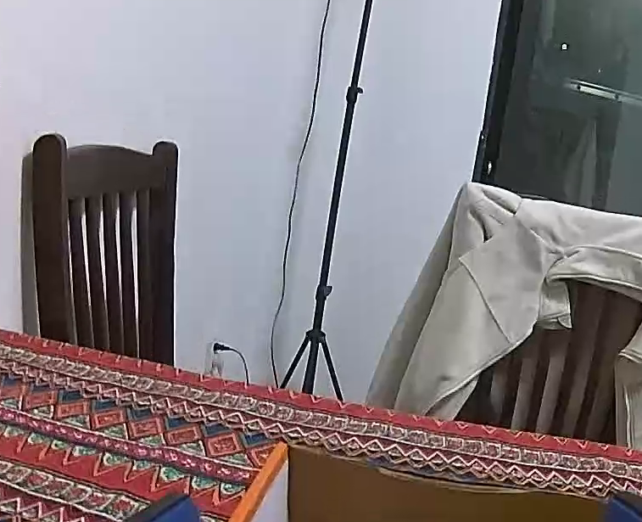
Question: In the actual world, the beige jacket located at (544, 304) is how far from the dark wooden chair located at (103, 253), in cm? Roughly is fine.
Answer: Straight line: 75 centimeters.

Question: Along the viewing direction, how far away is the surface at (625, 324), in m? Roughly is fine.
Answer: The depth is 1.05 meters.

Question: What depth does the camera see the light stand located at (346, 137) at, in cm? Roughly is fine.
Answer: It's 174 centimeters away.

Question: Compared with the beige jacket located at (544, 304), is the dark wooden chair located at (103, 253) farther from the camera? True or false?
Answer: False

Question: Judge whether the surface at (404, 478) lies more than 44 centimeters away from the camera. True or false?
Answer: False

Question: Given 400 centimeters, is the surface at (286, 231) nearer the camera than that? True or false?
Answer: True

